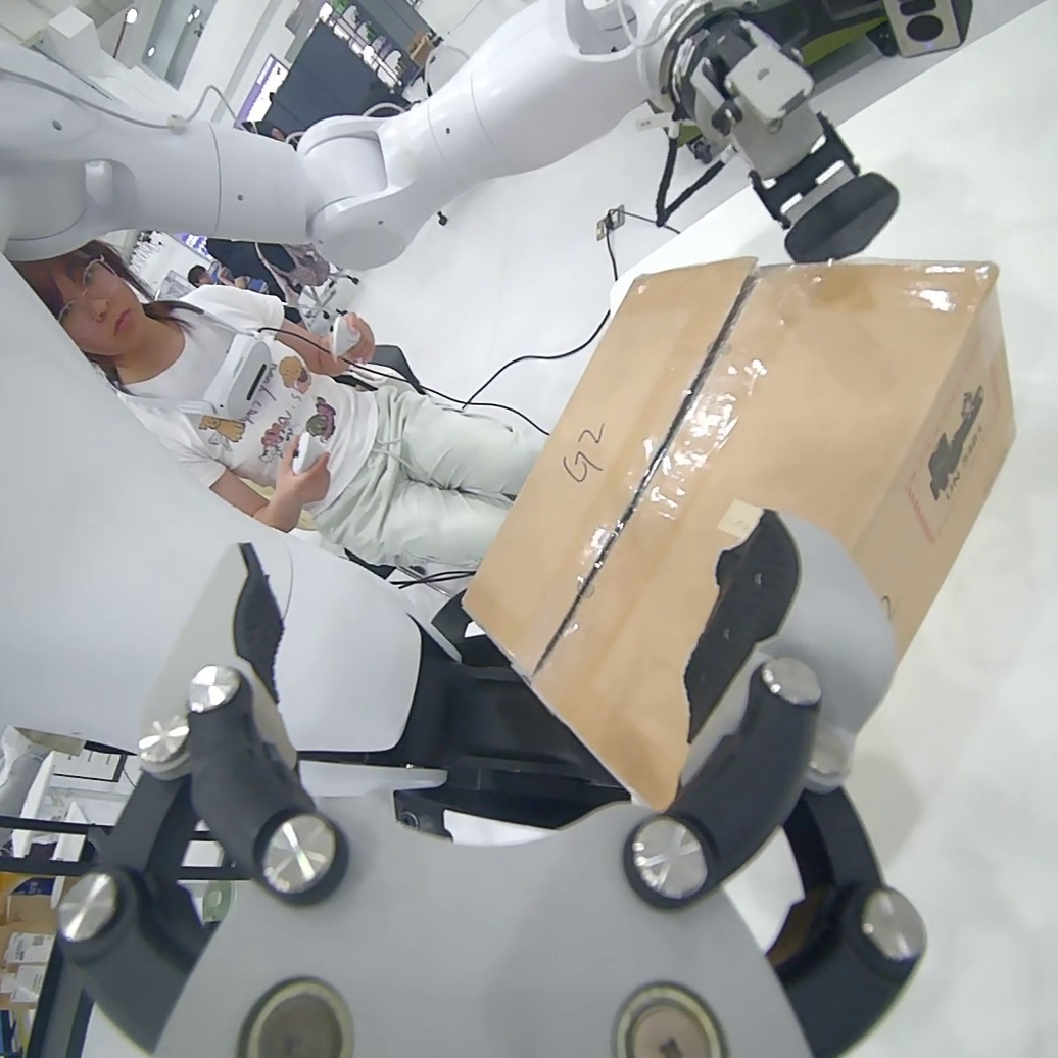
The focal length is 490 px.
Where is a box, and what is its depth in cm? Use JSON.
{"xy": [850, 398], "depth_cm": 23.1}
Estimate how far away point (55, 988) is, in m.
0.805
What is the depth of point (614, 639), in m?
0.281
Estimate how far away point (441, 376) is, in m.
2.285
